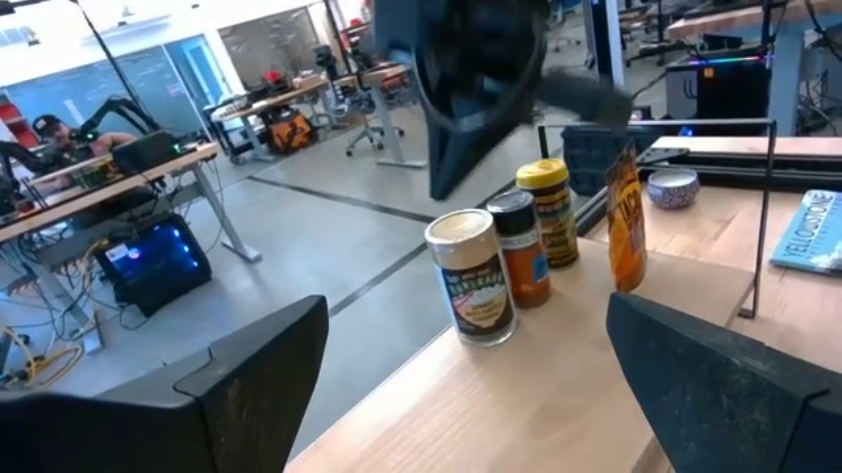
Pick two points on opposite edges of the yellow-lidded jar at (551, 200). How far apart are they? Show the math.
True size ≈ 11.3 cm
Opposite edges: (536, 162), (575, 261)
Size in the image = √((575 - 536)² + (261 - 162)²) = 106 px
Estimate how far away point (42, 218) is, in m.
2.15
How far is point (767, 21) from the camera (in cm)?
138.8
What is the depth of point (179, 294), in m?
2.74
